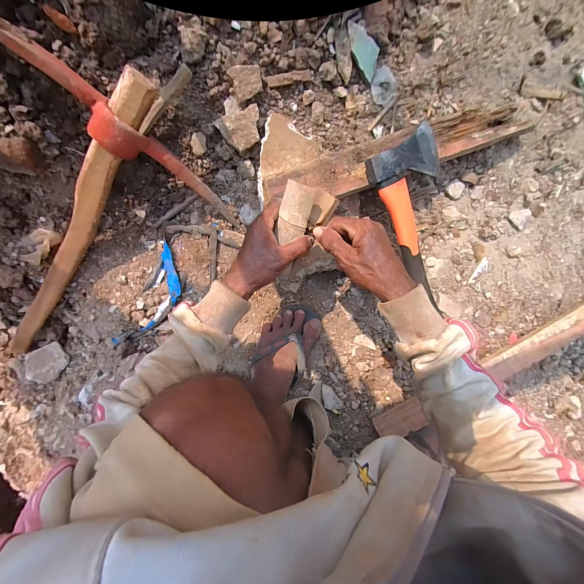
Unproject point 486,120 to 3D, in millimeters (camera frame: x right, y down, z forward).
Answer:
(351, -310, 493)

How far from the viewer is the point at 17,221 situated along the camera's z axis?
0.491 m

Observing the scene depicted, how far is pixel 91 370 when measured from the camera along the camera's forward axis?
60.7 cm

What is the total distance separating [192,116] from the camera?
0.485m

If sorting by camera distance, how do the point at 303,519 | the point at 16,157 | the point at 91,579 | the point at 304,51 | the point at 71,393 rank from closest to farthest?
the point at 91,579, the point at 303,519, the point at 16,157, the point at 304,51, the point at 71,393

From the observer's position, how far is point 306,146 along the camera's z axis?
490 millimetres

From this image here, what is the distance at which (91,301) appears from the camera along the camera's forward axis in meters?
0.571

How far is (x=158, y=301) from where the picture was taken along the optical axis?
56.6 cm

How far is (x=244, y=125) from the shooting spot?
48.1 centimetres

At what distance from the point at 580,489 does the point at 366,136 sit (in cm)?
56.6

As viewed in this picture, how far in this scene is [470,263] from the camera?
532 mm

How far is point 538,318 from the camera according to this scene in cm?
53.9

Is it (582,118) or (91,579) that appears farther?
(582,118)

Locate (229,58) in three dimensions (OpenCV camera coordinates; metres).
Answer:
(-0.104, -0.389, 0.455)

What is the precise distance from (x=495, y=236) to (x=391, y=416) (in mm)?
406

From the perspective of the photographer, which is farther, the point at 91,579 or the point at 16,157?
the point at 16,157

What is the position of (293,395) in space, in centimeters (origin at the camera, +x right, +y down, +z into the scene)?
(0.4, 21.2, 55.7)

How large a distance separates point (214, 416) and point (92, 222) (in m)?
0.484

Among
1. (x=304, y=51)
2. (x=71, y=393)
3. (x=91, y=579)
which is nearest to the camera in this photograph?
(x=91, y=579)

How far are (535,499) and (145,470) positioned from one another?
0.194m

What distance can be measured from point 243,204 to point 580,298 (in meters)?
0.687

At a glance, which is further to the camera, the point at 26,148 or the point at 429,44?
the point at 429,44

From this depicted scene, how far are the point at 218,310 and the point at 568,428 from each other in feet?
2.492
